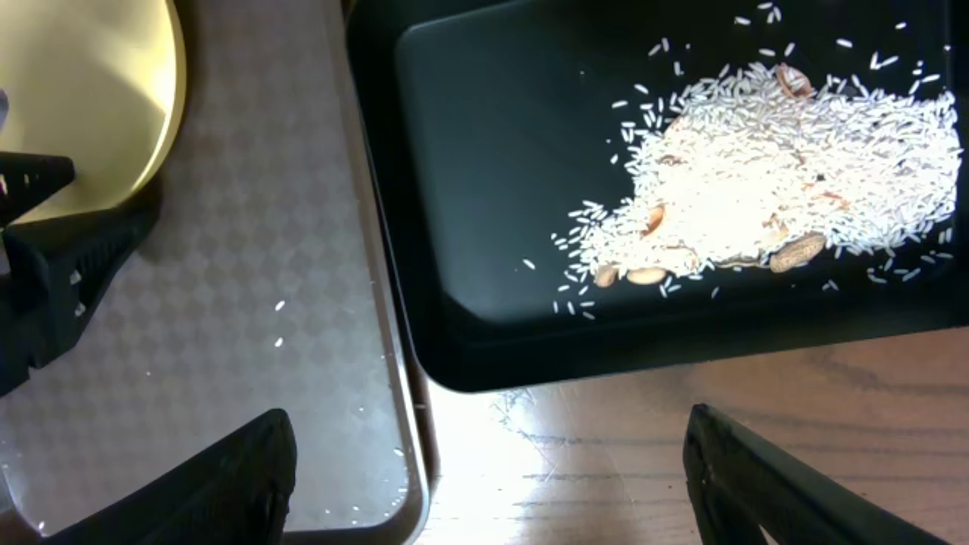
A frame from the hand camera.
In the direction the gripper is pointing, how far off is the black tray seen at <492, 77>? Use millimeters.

roughly 185 millimeters

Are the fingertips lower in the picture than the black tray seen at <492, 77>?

yes

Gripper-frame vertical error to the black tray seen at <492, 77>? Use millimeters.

up by 57 millimeters

